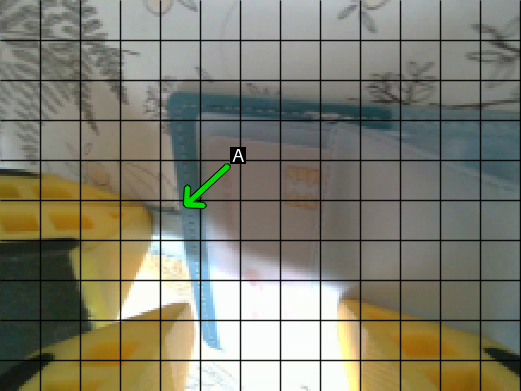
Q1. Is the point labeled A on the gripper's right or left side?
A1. Left.

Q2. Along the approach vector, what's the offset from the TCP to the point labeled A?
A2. 1.9 cm.

